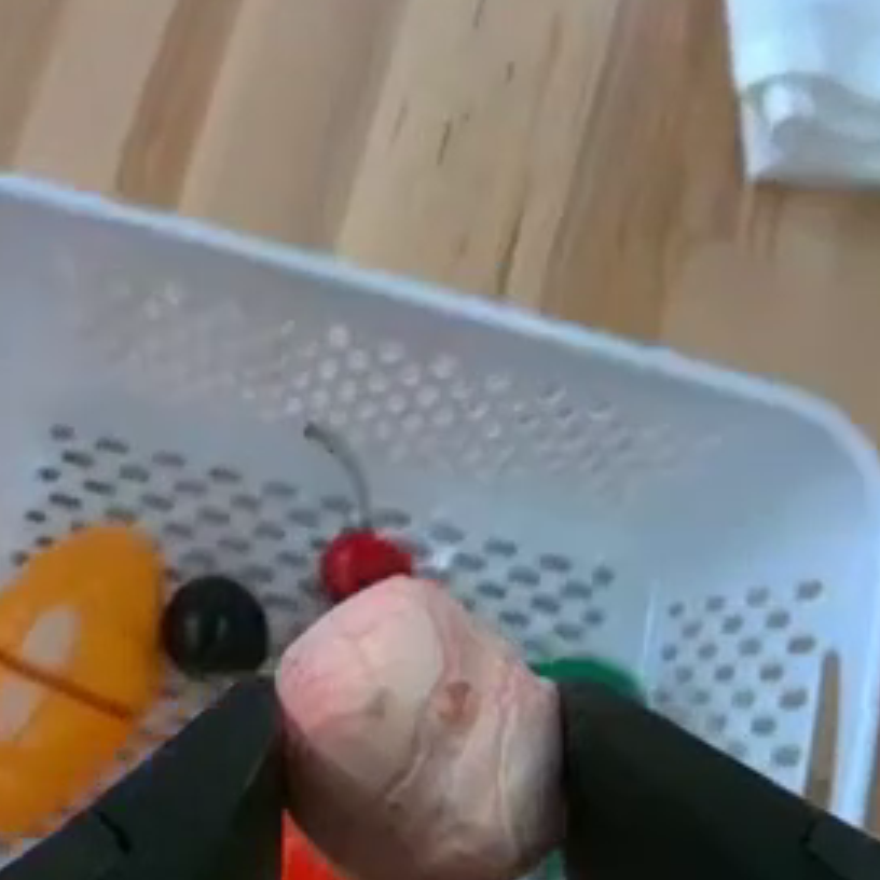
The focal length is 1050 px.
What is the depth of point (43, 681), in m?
0.220
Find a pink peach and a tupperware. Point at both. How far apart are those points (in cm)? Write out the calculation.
Pink peach: pixel (412, 736), depth ≈ 9.4 cm
Tupperware: pixel (771, 541), depth ≈ 21.4 cm
Difference in the image plane ≈ 8.4 cm
Depth difference = 21.4 - 9.4 = 12.0 cm
Straight-line distance = √(difference in the image plane² + depth difference²) = √(8.4² + 12.0²) = 14.6 cm
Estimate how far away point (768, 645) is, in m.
0.211
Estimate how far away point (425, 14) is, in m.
0.289
